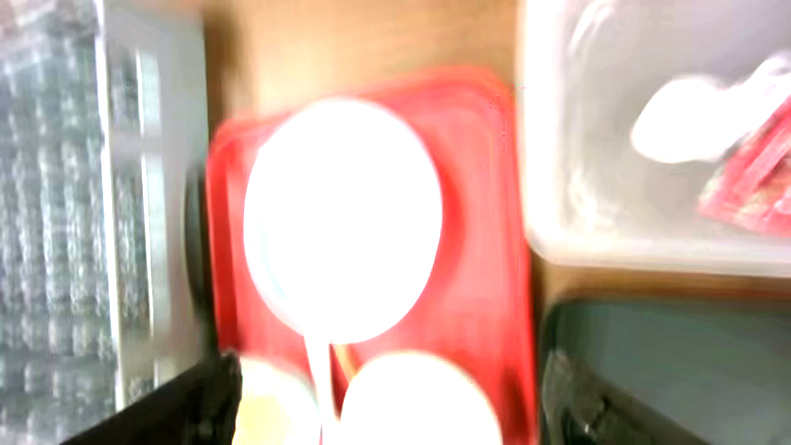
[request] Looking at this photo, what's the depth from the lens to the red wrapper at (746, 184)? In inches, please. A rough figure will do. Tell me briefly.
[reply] Roughly 9 inches.
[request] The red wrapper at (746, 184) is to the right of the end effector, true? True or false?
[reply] True
